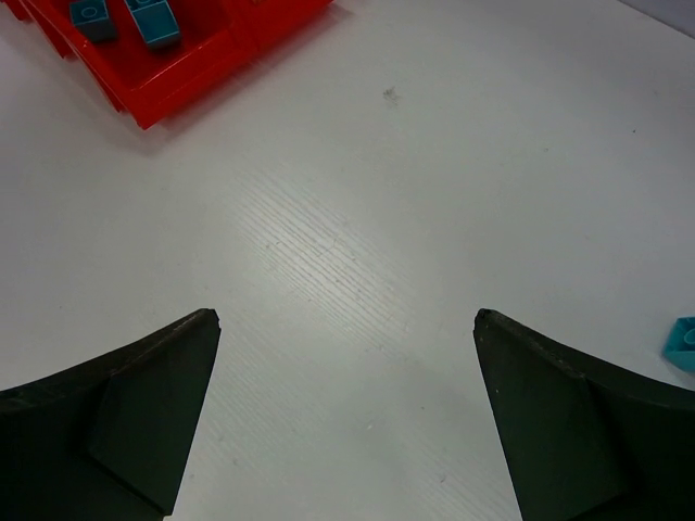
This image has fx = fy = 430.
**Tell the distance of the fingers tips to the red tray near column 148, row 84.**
10.8 in.

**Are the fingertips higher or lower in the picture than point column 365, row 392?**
Higher.

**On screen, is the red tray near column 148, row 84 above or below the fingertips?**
Above.

